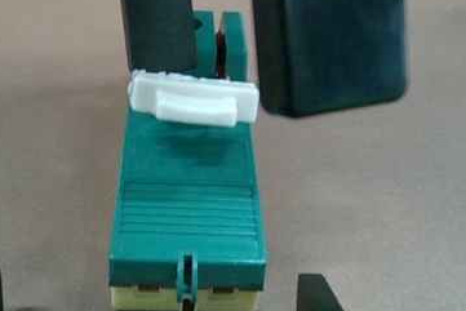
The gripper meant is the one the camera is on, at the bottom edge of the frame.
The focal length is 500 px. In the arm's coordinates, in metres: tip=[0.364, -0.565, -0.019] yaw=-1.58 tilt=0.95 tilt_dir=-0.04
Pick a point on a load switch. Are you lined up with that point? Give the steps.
Load switch: pixel (189, 210)
Where the gripper would land if lowered vertically: (149, 301)
Error right in the image: about 0.011 m
Error up in the image: about 0.008 m
Image right, in the arm's axes = (cos(yaw), sin(yaw)) = (cos(-1.58), sin(-1.58)) = (-0.009, -1.000)
Image up, in the arm's axes = (-sin(yaw), cos(yaw)) = (1.000, -0.009)
Move = error right * image right + error up * image up = 0.011 * (-0.009, -1.000) + 0.008 * (1.000, -0.009) = (0.008, -0.011) m
Target = tip + move = (0.364, -0.565) + (0.008, -0.011) = (0.372, -0.576) m
Length of the move = sqrt(0.008^2 + (-0.011)^2) = 0.014 m
Lined up (within 0.02 m)? 0.014 < 0.02, so yes
